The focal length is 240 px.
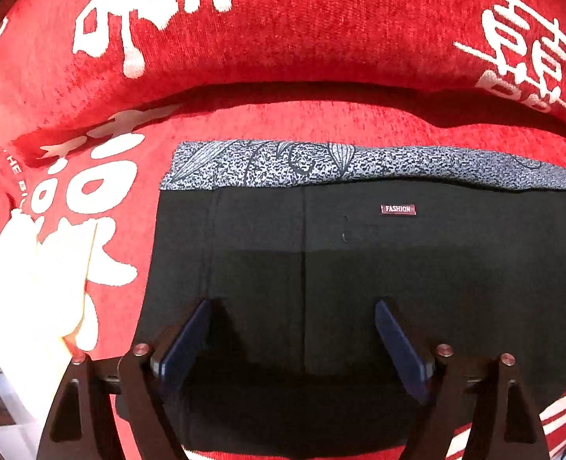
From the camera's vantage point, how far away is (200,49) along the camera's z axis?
0.145 metres

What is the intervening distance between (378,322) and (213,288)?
3.67 inches

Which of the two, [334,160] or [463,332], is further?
[334,160]

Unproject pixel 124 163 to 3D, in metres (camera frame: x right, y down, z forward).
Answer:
(-0.171, -0.071, 0.212)

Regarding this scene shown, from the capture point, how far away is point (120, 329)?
0.472 ft

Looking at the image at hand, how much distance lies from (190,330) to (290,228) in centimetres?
8.3

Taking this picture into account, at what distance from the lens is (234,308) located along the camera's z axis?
12.9 centimetres

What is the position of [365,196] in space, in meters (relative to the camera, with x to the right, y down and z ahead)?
(0.053, -0.022, 0.149)

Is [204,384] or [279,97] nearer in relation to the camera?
[204,384]

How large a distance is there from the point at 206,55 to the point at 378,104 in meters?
0.161

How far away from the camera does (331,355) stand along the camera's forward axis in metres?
0.112

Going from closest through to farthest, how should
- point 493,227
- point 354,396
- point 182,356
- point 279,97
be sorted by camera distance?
point 182,356 → point 354,396 → point 493,227 → point 279,97

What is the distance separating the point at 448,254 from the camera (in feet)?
0.408

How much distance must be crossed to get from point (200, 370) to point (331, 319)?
8.0 centimetres

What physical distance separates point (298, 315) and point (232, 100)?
0.203 m

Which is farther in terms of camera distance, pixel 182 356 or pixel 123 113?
pixel 123 113

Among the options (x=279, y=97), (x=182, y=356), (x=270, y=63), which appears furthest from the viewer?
(x=279, y=97)

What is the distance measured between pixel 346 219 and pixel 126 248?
0.172 meters

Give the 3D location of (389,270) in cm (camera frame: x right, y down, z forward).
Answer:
(6.1, 2.3, 12.7)

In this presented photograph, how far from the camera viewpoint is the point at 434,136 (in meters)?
0.189

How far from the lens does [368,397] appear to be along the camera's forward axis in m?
0.100

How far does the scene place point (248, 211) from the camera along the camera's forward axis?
0.155 m

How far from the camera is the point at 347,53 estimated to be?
0.148 metres
